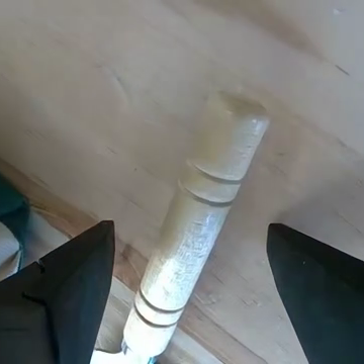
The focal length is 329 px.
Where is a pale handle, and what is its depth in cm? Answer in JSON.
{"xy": [198, 227], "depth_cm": 9.7}
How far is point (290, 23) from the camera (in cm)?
9.9
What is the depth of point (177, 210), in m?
0.098
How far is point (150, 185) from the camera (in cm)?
12.2
